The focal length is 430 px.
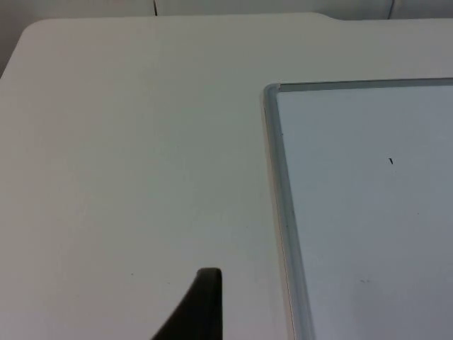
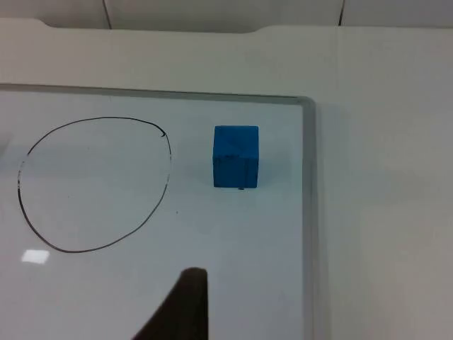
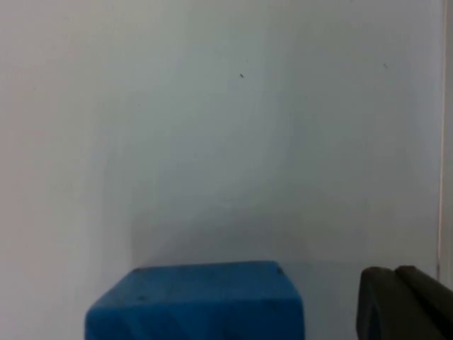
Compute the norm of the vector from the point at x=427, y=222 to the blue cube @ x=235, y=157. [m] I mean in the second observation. 0.213 m
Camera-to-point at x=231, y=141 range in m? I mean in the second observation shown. 0.468 m
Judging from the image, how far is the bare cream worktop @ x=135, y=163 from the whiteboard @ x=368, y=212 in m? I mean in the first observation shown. 0.267 m
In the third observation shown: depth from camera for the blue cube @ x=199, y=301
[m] 0.099 m
